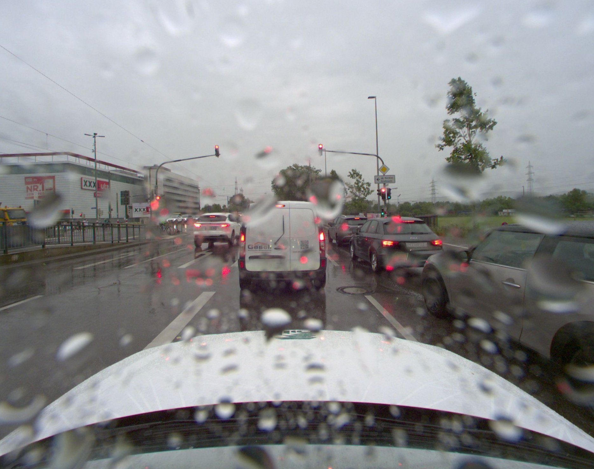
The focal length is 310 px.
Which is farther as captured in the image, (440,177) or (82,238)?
(440,177)

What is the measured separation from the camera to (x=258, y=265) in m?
5.90

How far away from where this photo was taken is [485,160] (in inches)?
615

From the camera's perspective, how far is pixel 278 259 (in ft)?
19.3

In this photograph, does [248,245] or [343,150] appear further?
[343,150]

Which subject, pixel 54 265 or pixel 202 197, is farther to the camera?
pixel 202 197

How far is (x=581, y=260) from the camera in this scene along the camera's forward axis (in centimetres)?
301

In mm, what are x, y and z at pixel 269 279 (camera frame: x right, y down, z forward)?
(-519, 823, 5835)

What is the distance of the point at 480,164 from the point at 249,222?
15.1 metres

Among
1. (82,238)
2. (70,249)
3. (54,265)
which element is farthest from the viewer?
(82,238)

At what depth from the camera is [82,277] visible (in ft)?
41.3

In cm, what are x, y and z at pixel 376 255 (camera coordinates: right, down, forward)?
(192, 50, 763)

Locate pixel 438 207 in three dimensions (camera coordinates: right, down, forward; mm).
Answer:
(10026, -1930, 22223)

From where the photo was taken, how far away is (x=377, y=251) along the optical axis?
7703mm

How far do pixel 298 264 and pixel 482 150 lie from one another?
14.9 metres

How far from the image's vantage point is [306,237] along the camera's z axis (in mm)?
5954

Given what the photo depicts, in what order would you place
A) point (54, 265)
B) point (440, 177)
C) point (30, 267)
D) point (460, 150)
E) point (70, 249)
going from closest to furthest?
point (30, 267) < point (54, 265) < point (70, 249) < point (460, 150) < point (440, 177)

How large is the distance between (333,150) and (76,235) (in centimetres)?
1716

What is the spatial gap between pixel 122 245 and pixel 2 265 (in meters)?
5.93

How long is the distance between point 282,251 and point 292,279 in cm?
55

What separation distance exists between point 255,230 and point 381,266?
340 cm

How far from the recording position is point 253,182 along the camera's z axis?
5.85 meters

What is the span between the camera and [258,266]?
589 centimetres
